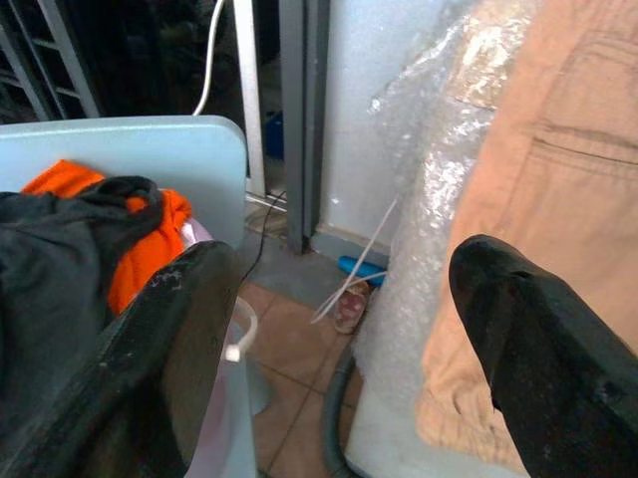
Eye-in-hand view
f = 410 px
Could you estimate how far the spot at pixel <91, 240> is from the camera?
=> ~31.7 cm
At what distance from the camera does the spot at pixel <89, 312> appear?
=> ~28.8 cm
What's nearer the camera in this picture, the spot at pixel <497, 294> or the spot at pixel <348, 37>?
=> the spot at pixel <497, 294>
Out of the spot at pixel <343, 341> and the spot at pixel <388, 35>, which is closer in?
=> the spot at pixel <388, 35>
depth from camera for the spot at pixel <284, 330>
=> ~95.7 cm
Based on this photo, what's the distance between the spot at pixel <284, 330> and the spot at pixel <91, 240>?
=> ~68.1 cm
